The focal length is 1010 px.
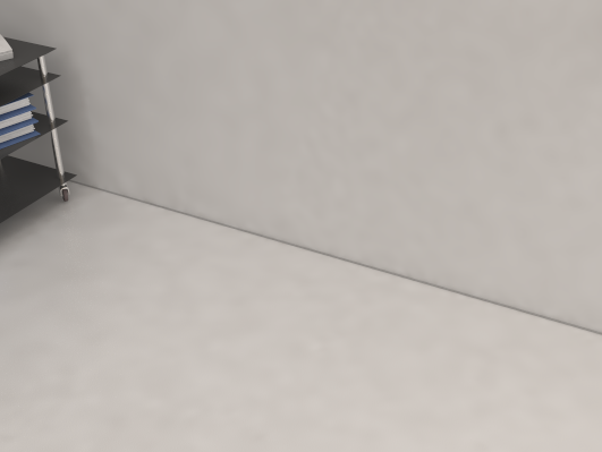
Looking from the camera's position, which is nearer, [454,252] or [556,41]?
[556,41]

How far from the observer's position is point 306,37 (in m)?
4.42

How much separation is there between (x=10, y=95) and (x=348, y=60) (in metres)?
1.73

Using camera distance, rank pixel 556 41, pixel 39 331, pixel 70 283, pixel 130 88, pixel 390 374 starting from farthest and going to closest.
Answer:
pixel 130 88 > pixel 70 283 > pixel 39 331 > pixel 390 374 > pixel 556 41

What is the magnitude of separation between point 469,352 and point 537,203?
694 millimetres

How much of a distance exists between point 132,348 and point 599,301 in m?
2.02

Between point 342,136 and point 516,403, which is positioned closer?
point 516,403

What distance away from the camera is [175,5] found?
15.5 ft

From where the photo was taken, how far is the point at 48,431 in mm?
3914

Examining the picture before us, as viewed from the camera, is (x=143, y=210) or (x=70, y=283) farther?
(x=143, y=210)

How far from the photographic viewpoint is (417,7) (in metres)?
4.07

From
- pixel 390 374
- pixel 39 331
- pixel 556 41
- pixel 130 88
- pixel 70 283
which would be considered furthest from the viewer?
pixel 130 88

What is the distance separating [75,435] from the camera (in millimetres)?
3888

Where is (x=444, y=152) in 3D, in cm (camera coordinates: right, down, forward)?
(62, -32, 433)

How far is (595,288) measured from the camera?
4256 mm

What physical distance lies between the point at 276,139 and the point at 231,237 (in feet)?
2.03

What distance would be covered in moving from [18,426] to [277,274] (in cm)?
143

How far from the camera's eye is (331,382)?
13.5 feet

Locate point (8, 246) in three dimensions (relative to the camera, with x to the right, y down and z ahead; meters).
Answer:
(-1.48, 0.10, 5.09)

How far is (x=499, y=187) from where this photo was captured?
4.27m

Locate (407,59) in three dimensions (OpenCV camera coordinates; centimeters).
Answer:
(45, -70, 421)

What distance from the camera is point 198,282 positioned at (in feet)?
15.6

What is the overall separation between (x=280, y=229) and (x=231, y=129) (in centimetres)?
56
